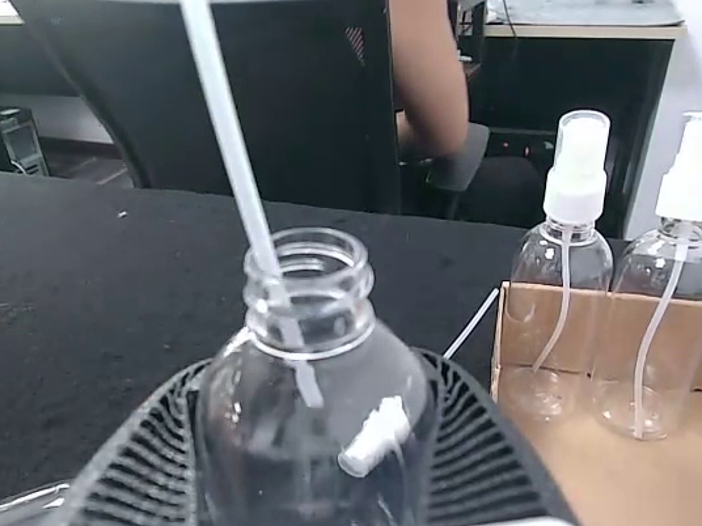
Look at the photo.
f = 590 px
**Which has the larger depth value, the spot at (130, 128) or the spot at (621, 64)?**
The spot at (621, 64)

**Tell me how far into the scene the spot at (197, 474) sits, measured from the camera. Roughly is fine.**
About 10 cm

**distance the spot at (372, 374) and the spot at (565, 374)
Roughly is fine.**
About 21 cm

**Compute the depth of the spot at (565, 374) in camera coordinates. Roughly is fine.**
About 29 cm

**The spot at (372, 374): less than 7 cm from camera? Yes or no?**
No

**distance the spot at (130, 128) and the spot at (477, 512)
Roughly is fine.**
About 70 cm

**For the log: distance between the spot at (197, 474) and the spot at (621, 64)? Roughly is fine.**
About 209 cm

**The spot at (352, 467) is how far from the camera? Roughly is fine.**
About 10 cm

